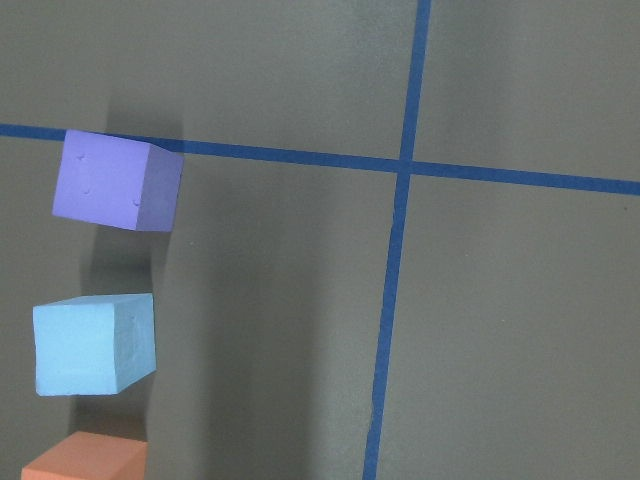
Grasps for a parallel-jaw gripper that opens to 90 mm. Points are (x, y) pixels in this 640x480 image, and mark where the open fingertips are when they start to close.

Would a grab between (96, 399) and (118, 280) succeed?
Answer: Yes

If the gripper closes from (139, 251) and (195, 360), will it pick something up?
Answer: No

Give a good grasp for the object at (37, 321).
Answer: [[70, 286], [125, 396]]

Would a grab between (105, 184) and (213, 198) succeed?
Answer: No

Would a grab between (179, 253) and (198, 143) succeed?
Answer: No

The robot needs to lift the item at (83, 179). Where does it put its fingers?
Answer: [[104, 232], [129, 133]]

